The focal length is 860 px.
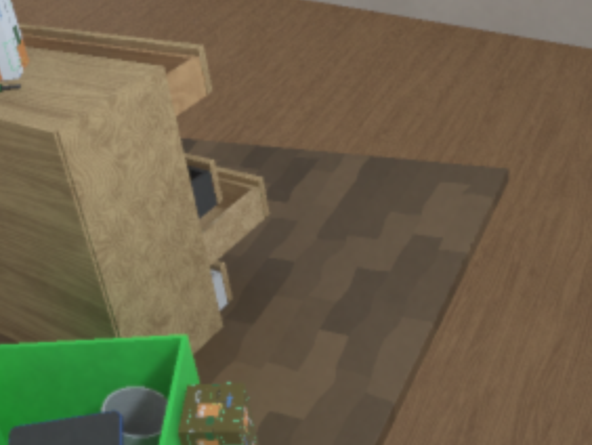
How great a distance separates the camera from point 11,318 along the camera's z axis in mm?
1385

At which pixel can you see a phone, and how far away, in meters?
(70, 439), 0.970 meters

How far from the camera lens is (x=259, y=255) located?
1.55 m

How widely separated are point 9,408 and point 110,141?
1.266 ft

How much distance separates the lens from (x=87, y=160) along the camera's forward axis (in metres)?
1.07

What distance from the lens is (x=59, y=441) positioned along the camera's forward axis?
3.187 feet

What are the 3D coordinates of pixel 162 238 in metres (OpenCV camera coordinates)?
(-0.193, 0.023, 1.223)

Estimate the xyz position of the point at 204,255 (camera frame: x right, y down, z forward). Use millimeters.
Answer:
(-142, 50, 1314)

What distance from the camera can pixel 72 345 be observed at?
1.05m

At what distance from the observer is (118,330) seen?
1.19m

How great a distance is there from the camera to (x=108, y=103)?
1.07 meters

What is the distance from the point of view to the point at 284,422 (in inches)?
47.62
